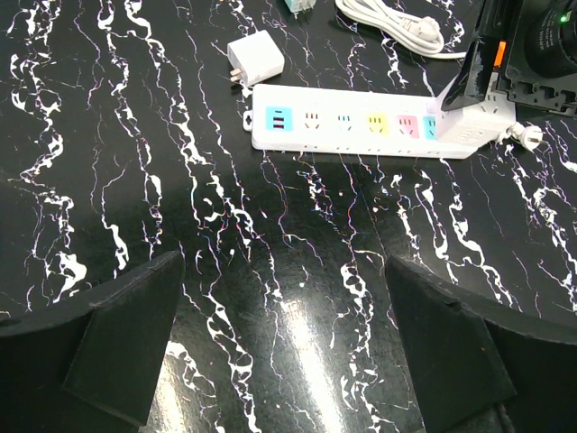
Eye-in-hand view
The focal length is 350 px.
**Question:** 170 mm forward along the gripper axis — would that still leave it short of the white charger? (Y/N)
**Answer:** Y

**Question:** is it lined up with the white charger within 37 mm or not
(Y/N)
**Answer:** N

